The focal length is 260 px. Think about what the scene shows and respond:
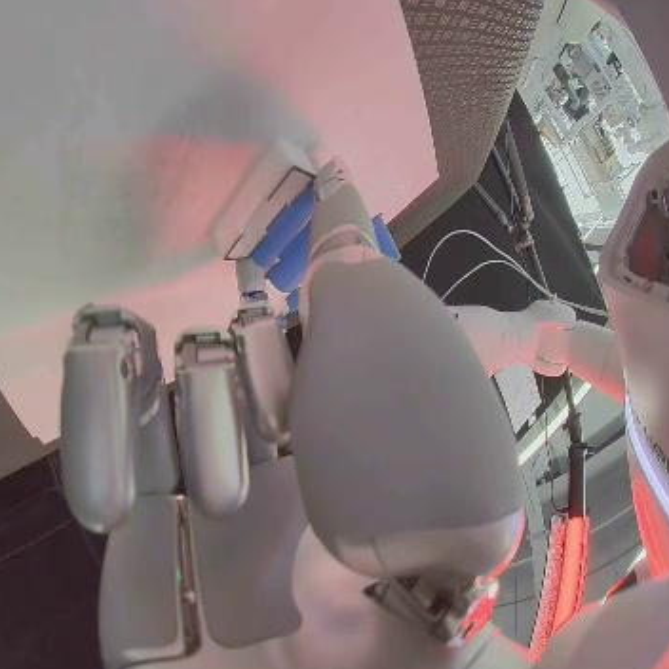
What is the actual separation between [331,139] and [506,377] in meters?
1.218

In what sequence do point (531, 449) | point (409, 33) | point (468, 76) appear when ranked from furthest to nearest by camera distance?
1. point (531, 449)
2. point (468, 76)
3. point (409, 33)

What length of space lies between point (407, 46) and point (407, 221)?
35.5 cm

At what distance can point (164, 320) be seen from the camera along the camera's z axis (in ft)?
0.517

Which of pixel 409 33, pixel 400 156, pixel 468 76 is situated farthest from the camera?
pixel 400 156

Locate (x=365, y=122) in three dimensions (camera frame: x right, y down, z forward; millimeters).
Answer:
(18, -92, 119)

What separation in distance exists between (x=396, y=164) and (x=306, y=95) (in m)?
0.130

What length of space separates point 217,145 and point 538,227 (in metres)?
1.458

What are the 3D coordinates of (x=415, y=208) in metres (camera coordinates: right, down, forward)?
(0.130, -0.157, 0.373)

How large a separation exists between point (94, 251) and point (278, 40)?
93 millimetres

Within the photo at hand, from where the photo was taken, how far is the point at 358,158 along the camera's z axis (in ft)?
0.483

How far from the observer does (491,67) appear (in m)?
0.126

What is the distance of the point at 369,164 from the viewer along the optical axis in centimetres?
16.2

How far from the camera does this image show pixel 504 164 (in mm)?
578

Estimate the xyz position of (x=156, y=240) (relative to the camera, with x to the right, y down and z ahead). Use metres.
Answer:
(-0.079, -0.032, 0.094)

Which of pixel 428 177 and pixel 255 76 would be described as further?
pixel 428 177

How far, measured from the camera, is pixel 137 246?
8.7 cm

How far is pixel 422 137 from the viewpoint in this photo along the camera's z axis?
0.176m

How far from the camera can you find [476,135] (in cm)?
24.3

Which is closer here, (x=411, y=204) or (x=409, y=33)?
(x=409, y=33)

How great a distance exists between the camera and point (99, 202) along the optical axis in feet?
0.190

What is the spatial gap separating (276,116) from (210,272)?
9.5cm

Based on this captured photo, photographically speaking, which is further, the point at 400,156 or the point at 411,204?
the point at 411,204
